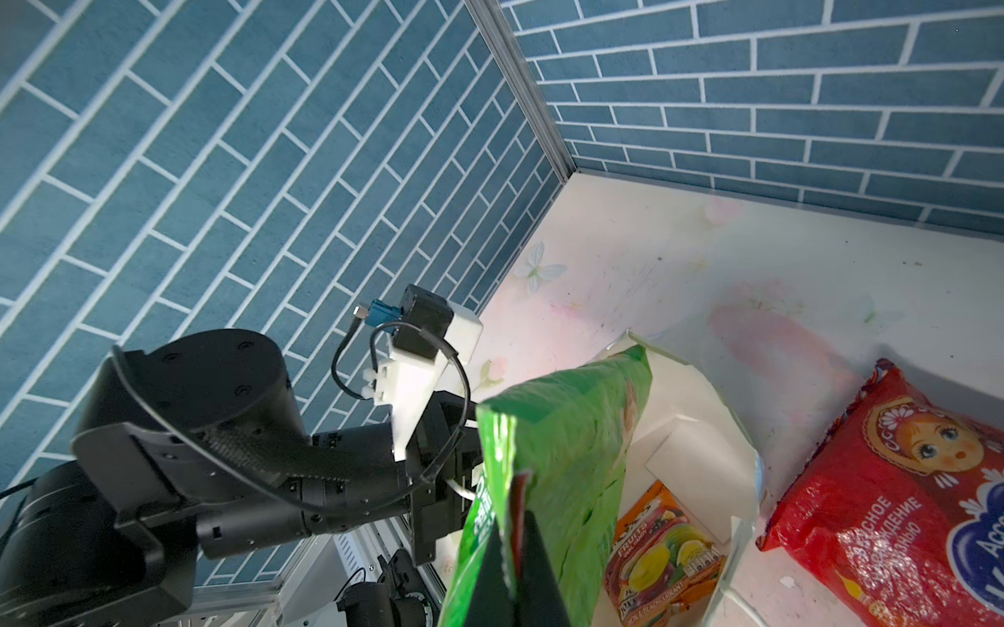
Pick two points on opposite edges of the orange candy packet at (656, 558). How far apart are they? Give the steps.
True size ≈ 10.9 cm
Edge pixels: (609, 599), (695, 526)
Size in the image = √((695 − 609)² + (599 − 526)²) = 113 px
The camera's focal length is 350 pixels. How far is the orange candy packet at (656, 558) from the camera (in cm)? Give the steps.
Depth = focal length × true size / size in the image = 350 × 10.9 / 113 = 33.8 cm
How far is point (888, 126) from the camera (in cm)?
37.3
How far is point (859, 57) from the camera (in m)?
0.34
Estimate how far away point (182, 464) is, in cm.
15.5
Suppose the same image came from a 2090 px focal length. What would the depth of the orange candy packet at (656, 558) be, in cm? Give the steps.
Depth = focal length × true size / size in the image = 2090 × 10.9 / 113 = 201.6 cm
